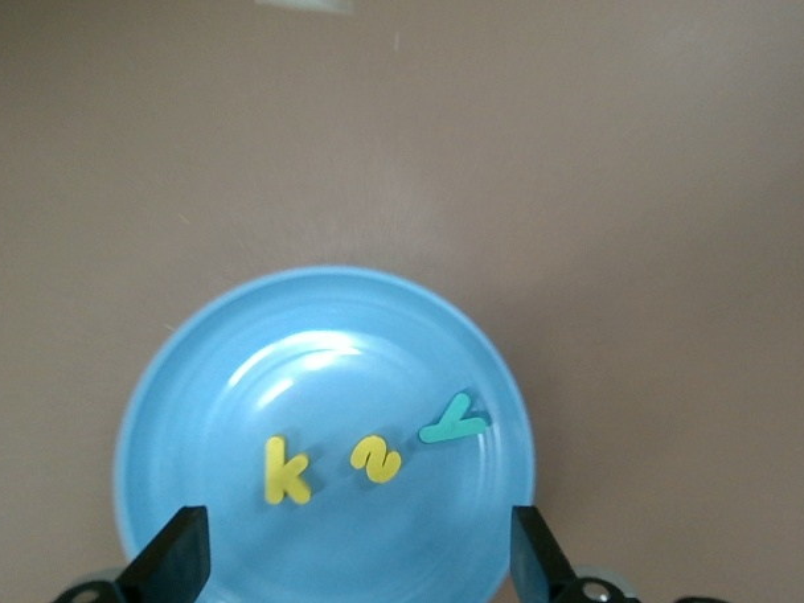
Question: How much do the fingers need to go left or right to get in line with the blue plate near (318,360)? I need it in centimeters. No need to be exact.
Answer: 3 centimeters left, more or less.

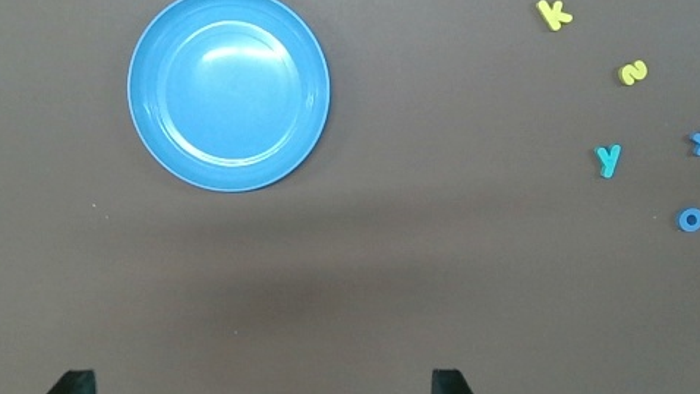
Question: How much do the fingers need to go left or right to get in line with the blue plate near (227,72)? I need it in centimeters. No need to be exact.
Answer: 6 centimeters left, more or less.

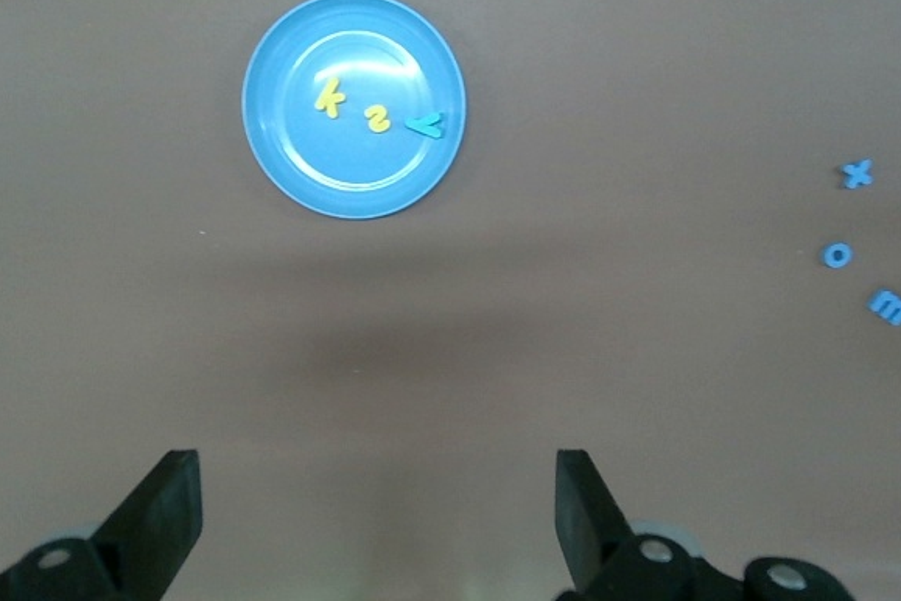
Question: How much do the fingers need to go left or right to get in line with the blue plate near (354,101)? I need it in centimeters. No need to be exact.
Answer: 5 centimeters left, more or less.

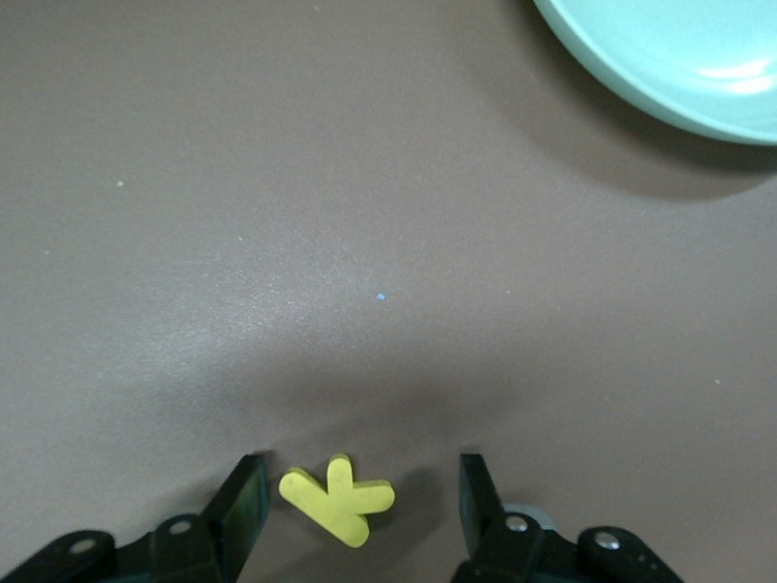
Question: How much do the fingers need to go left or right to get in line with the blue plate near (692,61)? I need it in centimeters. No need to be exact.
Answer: 13 centimeters right, more or less.

